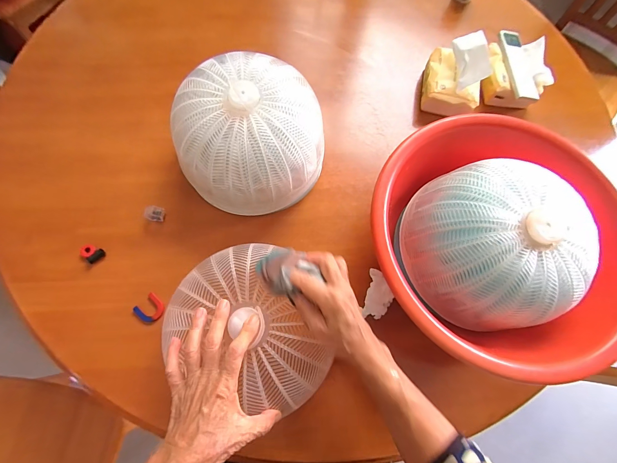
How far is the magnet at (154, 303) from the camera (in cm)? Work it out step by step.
Opposite edges: (138, 319), (160, 300)
Physical size ≈ 4.5 cm
Size in pixels = √((160 − 138)² + (319 − 300)²) = 29 px
Focal length ≈ 300 px
Distance = focal length × physical size ÷ size in pixels = 300 × 4.5 ÷ 29 = 46.6 cm
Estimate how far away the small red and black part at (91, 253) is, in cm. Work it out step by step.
Opposite edges: (80, 254), (106, 254)
Physical size ≈ 4.2 cm
Size in pixels = 106 − 80 = 26 px
Distance = focal length × physical size ÷ size in pixels = 300 × 4.2 ÷ 26 = 48.5 cm
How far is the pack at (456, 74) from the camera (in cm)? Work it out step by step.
Opposite edges: (458, 37), (458, 115)
Physical size ≈ 15.1 cm
Size in pixels = 115 − 37 = 78 px
Distance = focal length × physical size ÷ size in pixels = 300 × 15.1 ÷ 78 = 58.1 cm
